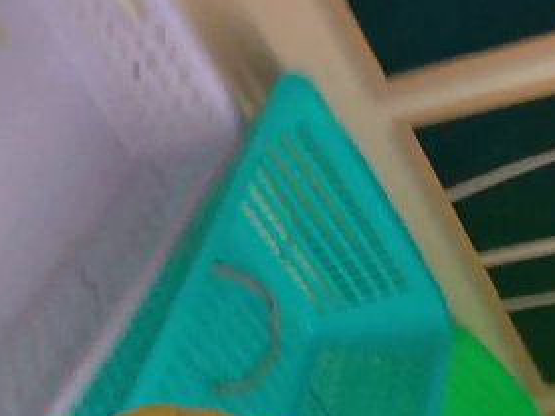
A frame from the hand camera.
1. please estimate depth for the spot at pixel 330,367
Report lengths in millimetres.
623 millimetres
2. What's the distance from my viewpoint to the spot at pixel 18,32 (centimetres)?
43.9 centimetres
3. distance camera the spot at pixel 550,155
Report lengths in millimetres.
593 millimetres
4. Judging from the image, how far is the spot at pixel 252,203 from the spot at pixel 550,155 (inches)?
8.5 inches
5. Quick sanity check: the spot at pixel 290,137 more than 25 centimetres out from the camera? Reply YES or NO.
YES
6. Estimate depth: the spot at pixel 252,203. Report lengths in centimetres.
57.5 centimetres
